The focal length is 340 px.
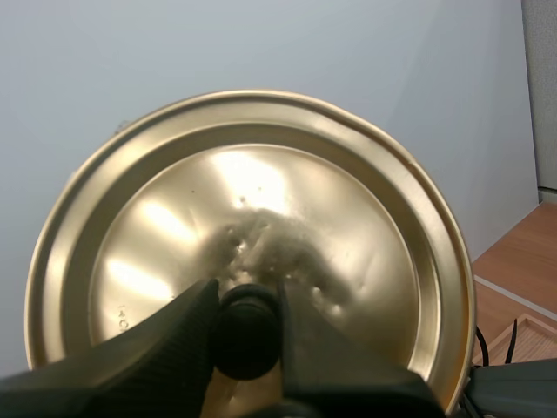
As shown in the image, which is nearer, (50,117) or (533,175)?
(50,117)

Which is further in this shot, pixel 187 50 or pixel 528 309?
pixel 528 309

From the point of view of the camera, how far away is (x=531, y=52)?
24.30 inches

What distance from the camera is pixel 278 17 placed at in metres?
0.401

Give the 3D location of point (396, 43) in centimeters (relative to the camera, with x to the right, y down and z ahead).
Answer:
(16.2, -23.9, 48.6)

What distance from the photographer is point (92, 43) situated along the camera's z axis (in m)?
0.325

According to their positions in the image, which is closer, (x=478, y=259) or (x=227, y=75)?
(x=227, y=75)

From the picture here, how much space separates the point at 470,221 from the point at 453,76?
0.293 m

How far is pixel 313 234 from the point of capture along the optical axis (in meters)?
0.143

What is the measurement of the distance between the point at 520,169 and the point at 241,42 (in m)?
0.640

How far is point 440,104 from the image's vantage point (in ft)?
1.833

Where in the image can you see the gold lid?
(252, 209)

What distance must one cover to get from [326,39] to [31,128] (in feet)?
1.146

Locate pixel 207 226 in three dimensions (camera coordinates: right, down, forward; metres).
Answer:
(-0.032, 0.008, 0.142)

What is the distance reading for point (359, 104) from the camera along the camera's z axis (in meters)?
0.488

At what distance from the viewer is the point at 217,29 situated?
0.373 meters

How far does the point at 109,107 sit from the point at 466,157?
587mm

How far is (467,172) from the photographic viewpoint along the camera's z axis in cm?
63.7
